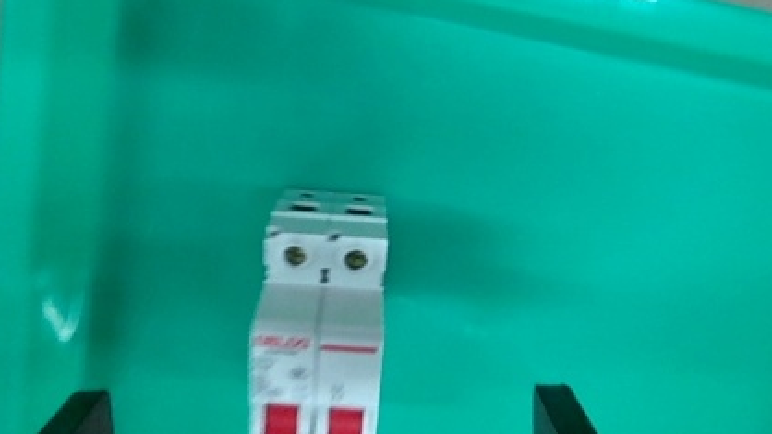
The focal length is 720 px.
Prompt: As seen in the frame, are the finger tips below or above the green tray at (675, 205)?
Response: The finger tips appear below the green tray at (675, 205) in the frame.

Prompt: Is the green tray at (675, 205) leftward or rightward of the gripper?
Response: Relative to the gripper, the green tray is on the right.

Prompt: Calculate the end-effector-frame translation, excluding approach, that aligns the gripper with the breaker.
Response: The lateral and vertical move bringing the gripper in line with the breaker is 0.3cm to the left and 0.7cm up.

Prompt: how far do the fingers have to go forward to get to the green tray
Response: For the fingertips to be even with the green tray, the arm must advance 8.6cm.

